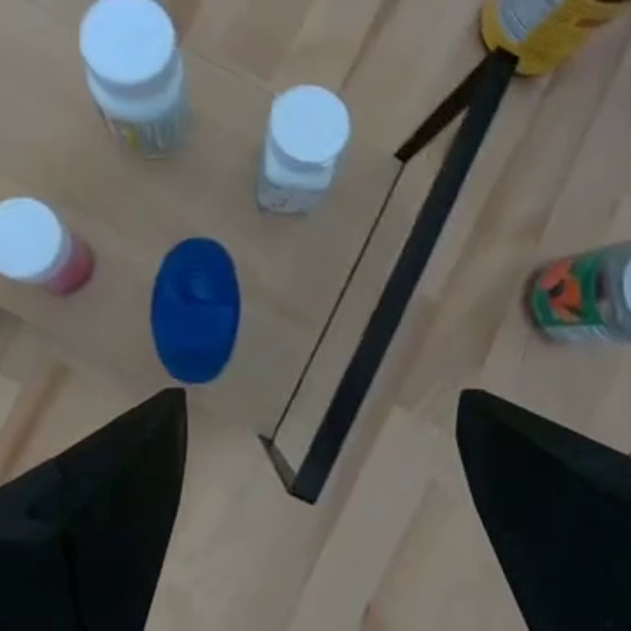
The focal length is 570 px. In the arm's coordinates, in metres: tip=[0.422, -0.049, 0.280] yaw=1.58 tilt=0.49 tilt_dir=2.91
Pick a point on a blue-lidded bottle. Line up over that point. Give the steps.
Blue-lidded bottle: at (195, 307)
Where the gripper would land: (246, 402)
Offset right in the image ≈ -0.030 m
Offset up in the image ≈ 0.044 m
Image right, in the arm's axes = (cos(yaw), sin(yaw)) = (cos(1.58), sin(1.58)) = (-0.009, 1.000)
Image up, in the arm's axes = (-sin(yaw), cos(yaw)) = (-1.000, -0.009)
Move = offset right × image right + offset up × image up = -0.030 × (-0.009, 1.000) + 0.044 × (-1.000, -0.009) = (-0.044, -0.030) m
Target = tip + move = (0.422, -0.049) + (-0.044, -0.030) = (0.378, -0.079) m
Length of the move = √((-0.044)² + (-0.030)²) = 0.053 m
Lined up before moving (within 0.02 m)? 0.053 ≥ 0.02, so no
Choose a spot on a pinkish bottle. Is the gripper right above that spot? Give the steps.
Pinkish bottle: at (23, 237)
Where the gripper would land: (246, 402)
Offset right in the image ≈ -0.109 m
Offset up in the image ≈ 0.078 m
Image right, in the arm's axes = (cos(yaw), sin(yaw)) = (cos(1.58), sin(1.58)) = (-0.009, 1.000)
Image up, in the arm's axes = (-sin(yaw), cos(yaw)) = (-1.000, -0.009)
Move = offset right × image right + offset up × image up = -0.109 × (-0.009, 1.000) + 0.078 × (-1.000, -0.009) = (-0.077, -0.110) m
Target = tip + move = (0.422, -0.049) + (-0.077, -0.110) = (0.345, -0.159) m
Length of the move = √((-0.077)² + (-0.110)²) = 0.134 m
Lined up (within 0.02 m)? 0.134 ≥ 0.02, so no
